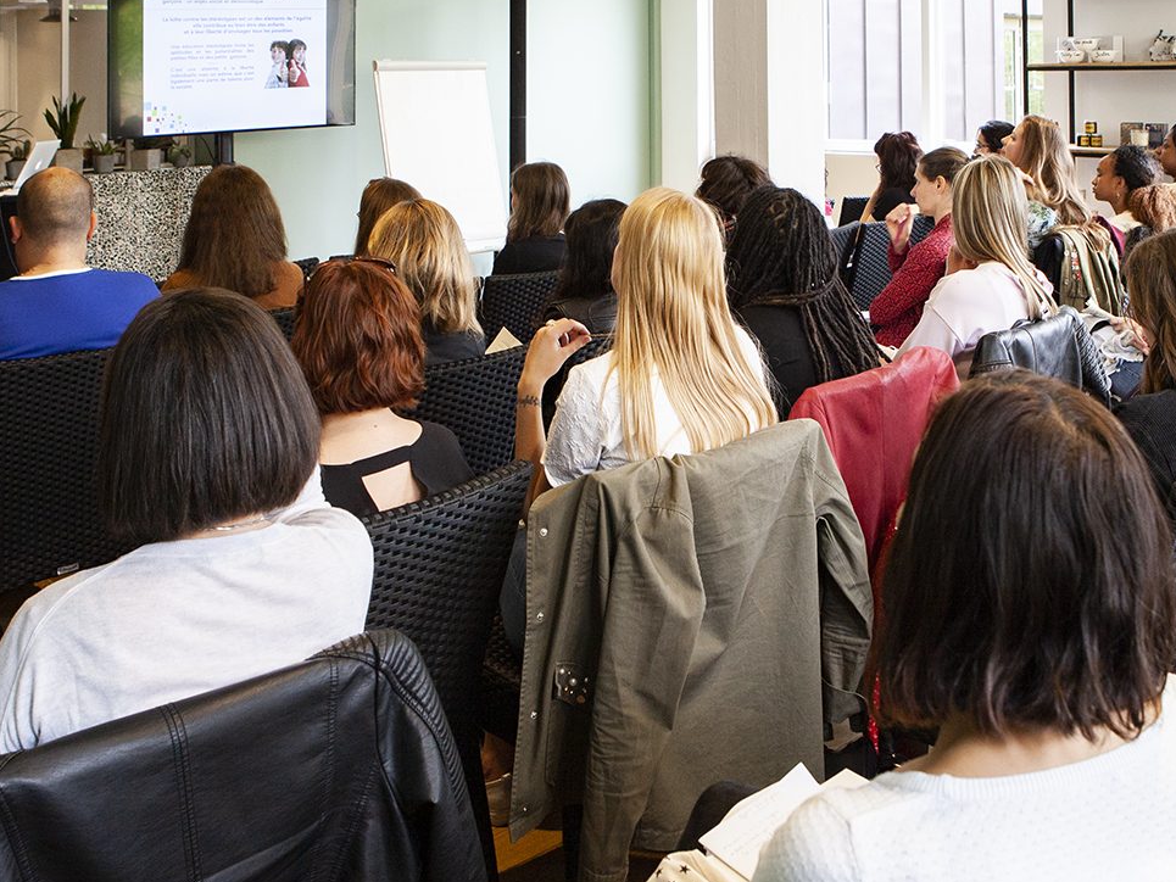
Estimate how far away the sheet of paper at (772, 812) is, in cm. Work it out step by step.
Opposite edges: (730, 869), (848, 769)
Actual size: about 15.1 cm
Size in the image = sqrt((848 - 730)^2 + (869 - 769)^2) = 155 px
Focal length: about 1500 px
Distance = focal length * actual size / size in the image = 1500 * 15.1 / 155 = 146.1 cm
